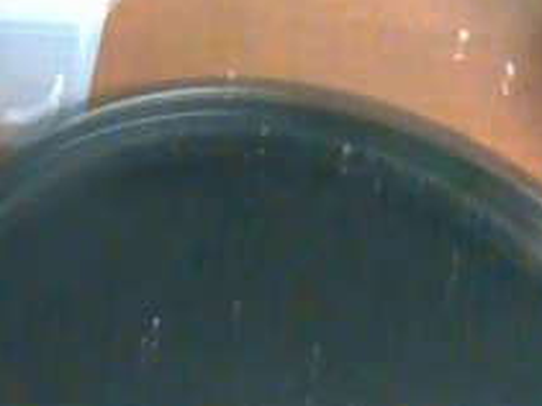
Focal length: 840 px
* **camera-to-spot at pixel (157, 88) distance:** 39.8 cm
* **depth at the spot at pixel (24, 307):** 33.7 cm
* **the spot at pixel (466, 219) observed depth:** 42.7 cm
* **distance camera to the spot at pixel (62, 134):** 37.5 cm
